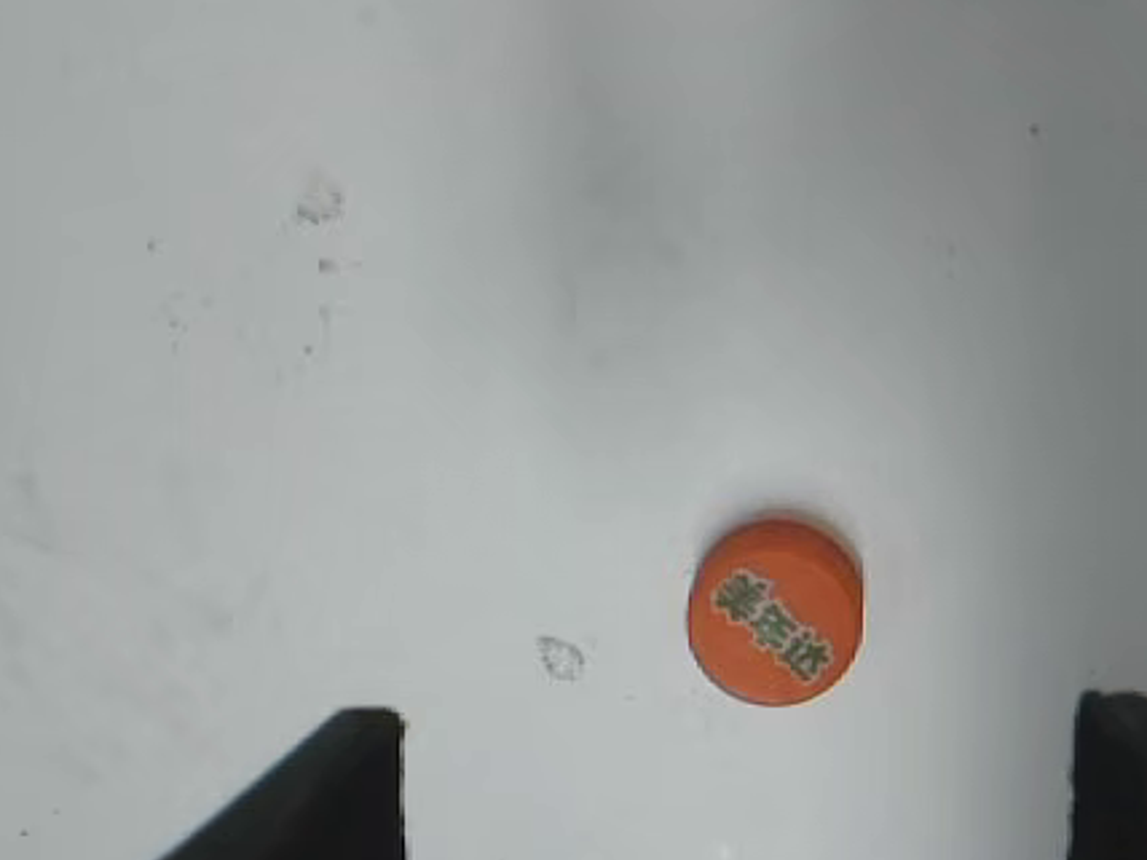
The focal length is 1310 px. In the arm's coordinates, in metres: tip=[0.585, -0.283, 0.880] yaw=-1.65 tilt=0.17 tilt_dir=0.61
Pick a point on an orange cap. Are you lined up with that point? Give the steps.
Orange cap: pixel (775, 604)
Going straight down, the gripper lands at: (794, 502)
Offset right in the image ≈ -0.003 m
Offset up in the image ≈ -0.013 m
Image right, in the arm's axes = (cos(yaw), sin(yaw)) = (cos(-1.65), sin(-1.65)) = (-0.079, -0.997)
Image up, in the arm's axes = (-sin(yaw), cos(yaw)) = (0.997, -0.079)
Move = offset right × image right + offset up × image up = -0.003 × (-0.079, -0.997) + (-0.013) × (0.997, -0.079) = (-0.013, 0.004) m
New position = tip + move = (0.585, -0.283) + (-0.013, 0.004) = (0.572, -0.279) m
Distance to move = √((-0.013)² + 0.004²) = 0.014 m
Lined up (within 0.02 m)? 0.014 < 0.02, so yes
